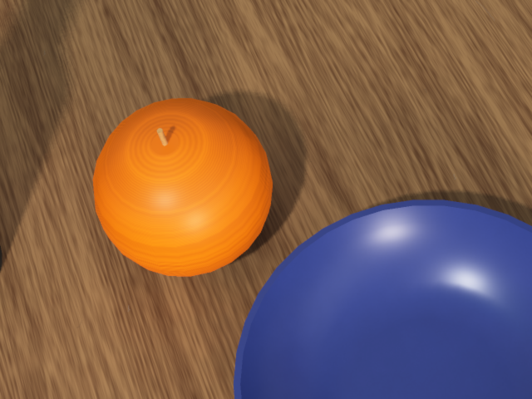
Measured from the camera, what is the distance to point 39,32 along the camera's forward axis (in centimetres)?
55.9

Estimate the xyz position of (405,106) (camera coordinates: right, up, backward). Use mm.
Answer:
(73, 49, -500)

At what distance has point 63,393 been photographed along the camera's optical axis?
44.7 cm

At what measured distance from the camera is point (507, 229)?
1.397ft

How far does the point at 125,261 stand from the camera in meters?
0.477

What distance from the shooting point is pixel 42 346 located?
18.12 inches

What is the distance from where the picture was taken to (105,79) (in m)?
0.535

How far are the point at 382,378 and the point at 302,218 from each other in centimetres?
9.3

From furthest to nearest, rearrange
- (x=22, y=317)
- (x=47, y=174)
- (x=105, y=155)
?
(x=47, y=174), (x=22, y=317), (x=105, y=155)

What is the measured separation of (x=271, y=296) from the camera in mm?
425

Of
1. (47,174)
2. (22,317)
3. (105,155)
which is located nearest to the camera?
(105,155)

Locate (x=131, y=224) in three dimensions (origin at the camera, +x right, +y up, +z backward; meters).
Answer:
(-0.059, -0.011, -0.415)

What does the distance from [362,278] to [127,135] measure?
4.99 inches

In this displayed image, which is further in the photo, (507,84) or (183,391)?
(507,84)

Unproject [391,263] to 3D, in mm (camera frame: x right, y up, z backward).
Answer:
(58, -30, -443)

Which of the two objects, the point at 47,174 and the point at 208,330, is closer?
the point at 208,330

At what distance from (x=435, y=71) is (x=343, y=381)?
0.180 metres

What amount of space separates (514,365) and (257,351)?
0.375 feet

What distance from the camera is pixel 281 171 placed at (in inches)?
19.31

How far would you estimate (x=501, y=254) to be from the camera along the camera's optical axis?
430 mm

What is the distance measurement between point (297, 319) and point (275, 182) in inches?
3.35

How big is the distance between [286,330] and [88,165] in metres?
0.152
